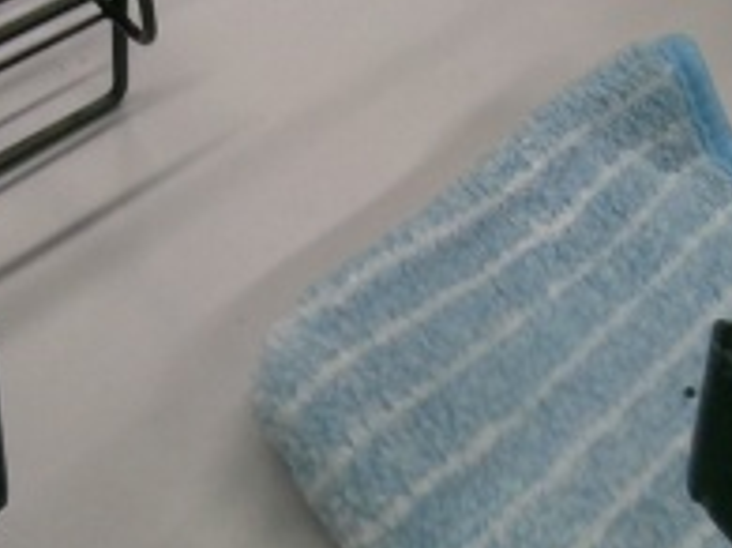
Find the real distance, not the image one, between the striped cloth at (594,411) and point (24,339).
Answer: 12.5 centimeters
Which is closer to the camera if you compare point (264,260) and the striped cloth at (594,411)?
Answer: the striped cloth at (594,411)
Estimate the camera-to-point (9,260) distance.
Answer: 18.6 centimeters
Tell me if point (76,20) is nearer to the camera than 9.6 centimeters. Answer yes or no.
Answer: no
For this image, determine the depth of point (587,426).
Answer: 17.2 centimeters
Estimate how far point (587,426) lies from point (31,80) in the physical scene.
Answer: 16.6 centimeters
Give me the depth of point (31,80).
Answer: 21.6 centimeters
